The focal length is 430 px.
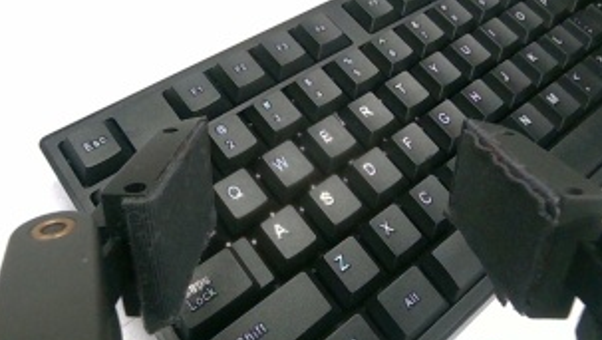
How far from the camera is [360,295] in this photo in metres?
0.127

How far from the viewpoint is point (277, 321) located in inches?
4.69

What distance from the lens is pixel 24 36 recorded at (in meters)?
0.179

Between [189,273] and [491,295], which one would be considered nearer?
[189,273]

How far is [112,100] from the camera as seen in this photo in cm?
17.0

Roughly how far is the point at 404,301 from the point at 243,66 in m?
0.098

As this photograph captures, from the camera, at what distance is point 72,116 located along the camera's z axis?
16.4cm

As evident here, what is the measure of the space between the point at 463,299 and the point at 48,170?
0.148 meters

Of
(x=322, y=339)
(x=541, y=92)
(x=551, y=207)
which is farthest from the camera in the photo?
(x=541, y=92)

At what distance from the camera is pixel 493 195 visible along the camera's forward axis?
0.081 m

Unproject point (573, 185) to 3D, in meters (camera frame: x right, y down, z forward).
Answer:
(0.044, 0.003, 0.070)

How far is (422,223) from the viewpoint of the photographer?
0.142 metres

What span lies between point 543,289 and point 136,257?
0.229 ft

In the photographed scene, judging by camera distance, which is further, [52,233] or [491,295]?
[491,295]

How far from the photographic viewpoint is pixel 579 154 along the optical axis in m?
0.162

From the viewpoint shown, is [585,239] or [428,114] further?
[428,114]

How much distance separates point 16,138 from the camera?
157mm

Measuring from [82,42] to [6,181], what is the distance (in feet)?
0.218

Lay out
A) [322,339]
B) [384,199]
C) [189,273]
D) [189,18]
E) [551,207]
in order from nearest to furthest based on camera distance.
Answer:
[551,207], [189,273], [322,339], [384,199], [189,18]

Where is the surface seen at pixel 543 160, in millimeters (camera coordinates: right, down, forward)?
(45, -2, 80)

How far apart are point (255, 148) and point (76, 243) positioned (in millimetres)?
81

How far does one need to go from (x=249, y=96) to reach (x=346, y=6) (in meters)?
0.063

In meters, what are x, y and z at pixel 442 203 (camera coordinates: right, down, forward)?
(0.047, 0.011, 0.143)
